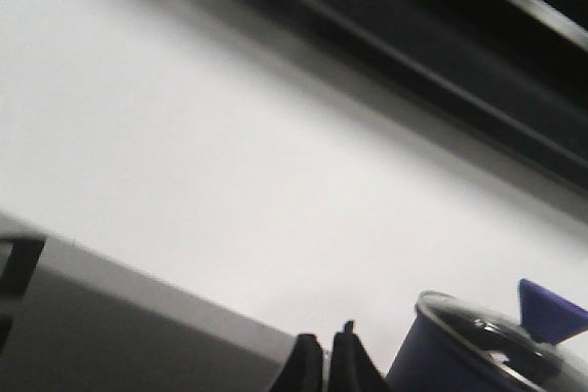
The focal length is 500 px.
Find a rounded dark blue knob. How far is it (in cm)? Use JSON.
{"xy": [552, 318], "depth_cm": 33.7}
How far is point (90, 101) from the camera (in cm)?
54.3
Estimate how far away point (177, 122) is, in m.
0.56
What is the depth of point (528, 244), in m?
0.62
